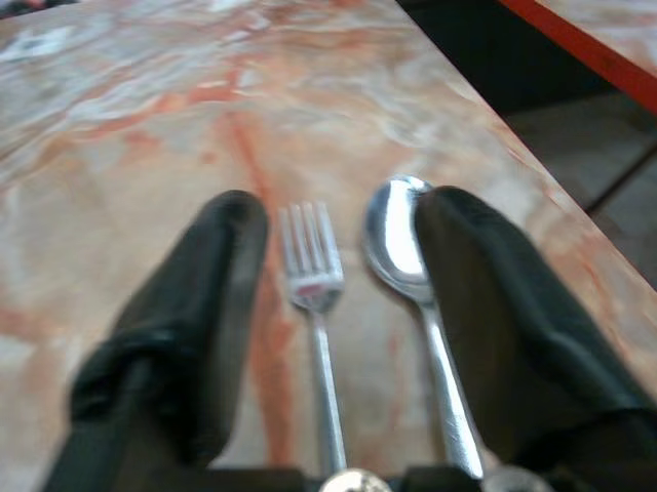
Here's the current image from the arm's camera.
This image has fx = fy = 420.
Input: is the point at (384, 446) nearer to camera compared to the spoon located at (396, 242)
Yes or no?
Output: Yes
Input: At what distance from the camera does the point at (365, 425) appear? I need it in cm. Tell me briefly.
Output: Depth: 13.9 cm.
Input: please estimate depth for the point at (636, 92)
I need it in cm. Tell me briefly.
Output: Somewhere near 25.1 cm.
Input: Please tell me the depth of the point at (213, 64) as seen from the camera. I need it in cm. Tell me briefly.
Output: Estimated at 40.2 cm.
